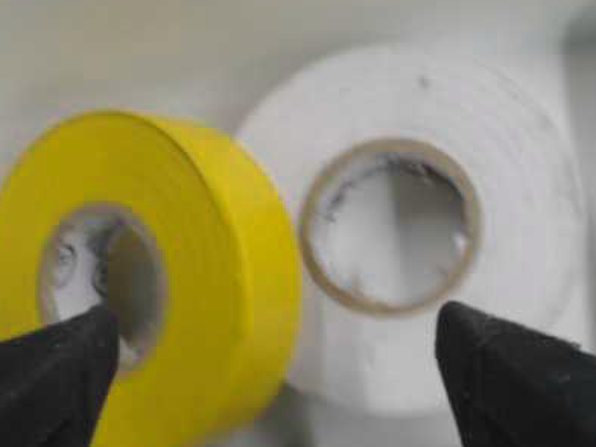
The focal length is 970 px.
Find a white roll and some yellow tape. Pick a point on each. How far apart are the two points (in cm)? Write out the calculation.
White roll: pixel (424, 177), depth ≈ 19.8 cm
Yellow tape: pixel (212, 213), depth ≈ 17.9 cm
Offset across the image ≈ 4.4 cm
Depth offset = 19.8 - 17.9 = 1.9 cm
Straight-line distance = √(offset across the image² + depth offset²) = √(4.4² + 1.9²) = 4.8 cm
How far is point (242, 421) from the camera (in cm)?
19.6
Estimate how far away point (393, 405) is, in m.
0.19
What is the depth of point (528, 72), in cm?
20.9
